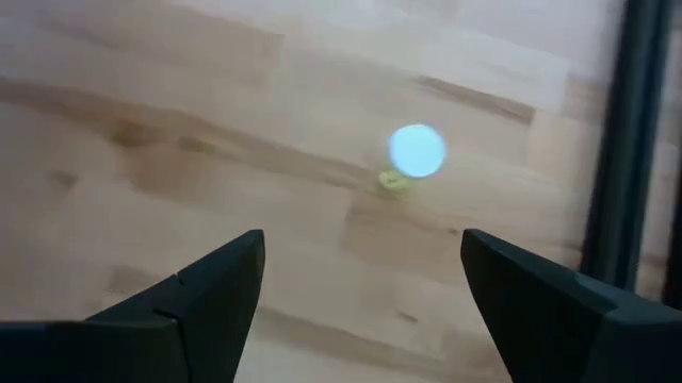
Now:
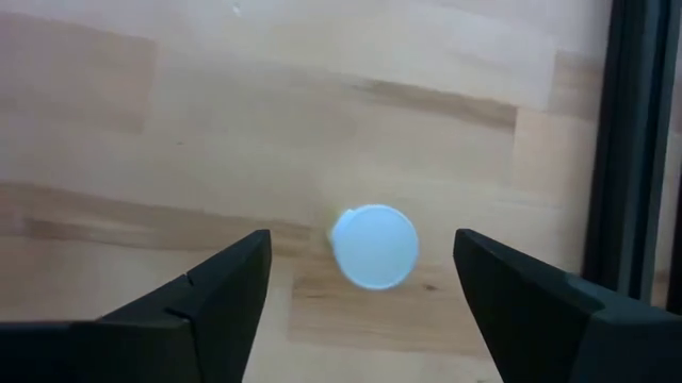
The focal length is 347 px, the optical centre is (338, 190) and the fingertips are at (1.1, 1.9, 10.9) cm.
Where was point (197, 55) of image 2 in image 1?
[308, 47]
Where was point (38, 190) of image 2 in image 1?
[191, 119]
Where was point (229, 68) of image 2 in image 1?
[328, 57]
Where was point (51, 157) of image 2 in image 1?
[203, 99]
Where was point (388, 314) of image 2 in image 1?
[416, 246]
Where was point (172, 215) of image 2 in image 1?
[273, 147]
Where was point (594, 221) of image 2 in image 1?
[594, 203]
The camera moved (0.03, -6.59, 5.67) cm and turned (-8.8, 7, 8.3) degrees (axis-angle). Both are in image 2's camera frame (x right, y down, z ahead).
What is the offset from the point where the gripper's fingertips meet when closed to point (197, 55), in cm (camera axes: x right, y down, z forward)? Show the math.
Match in image 1: (308, 47)
Lens distortion: small
With the camera's turn undone = (308, 47) rotated by (8.8, -7, -8.3) degrees = (234, -14)
Shift in y = -14 − 55 = -69 px
Pixels from centre = -14 − 190 = -204 px
Depth = (focal length × move down − pixels from centre × move ahead) ÷ shift = (347 × (-6.59) − (-204) × 5.67) ÷ (-69) = (-2286.73 − (-1156.68)) ÷ (-69) = -1130.05 ÷ (-69) = 16.4 cm
Right of the camera = (x − centre x) × depth ÷ focal length = (197 − 338) × 16.4 ÷ 347 = -6.7 cm
Down from the camera = (y − centre y) × depth ÷ focal length = (55 − 190) × 16.4 ÷ 347 = -6.4 cm
From the fingertips = (right, down, depth) − fingertips = (-6.7, -6.4, 16.4) − (1.1, 1.9, 10.9) = (-7.8, -8.3, 5.5) cm
Between the fingers? no
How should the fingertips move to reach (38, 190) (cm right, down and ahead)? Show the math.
Match in image 1: (191, 119)
Lens distortion: small
With the camera's turn undone = (191, 119) rotated by (8.8, -7, -8.3) degrees = (116, 83)
Shift in y = 83 − 190 = -107 px
Pixels from centre = 83 − 190 = -107 px
Depth = (focal length × move down − pixels from centre × move ahead) ÷ shift = (347 × (-6.59) − (-107) × 5.67) ÷ (-107) = (-2286.73 − (-606.69)) ÷ (-107) = -1680.04 ÷ (-107) = 15.7 cm
Right of the camera = (x − centre x) × depth ÷ focal length = (38 − 338) × 15.7 ÷ 347 = -13.6 cm
Down from the camera = (y − centre y) × depth ÷ focal length = (190 − 190) × 15.7 ÷ 347 = 0.0 cm
From the fingertips = (right, down, depth) − fingertips = (-13.6, 0.0, 15.7) − (1.1, 1.9, 10.9) = (-14.7, -1.9, 4.8) cm
Between the fingers? no
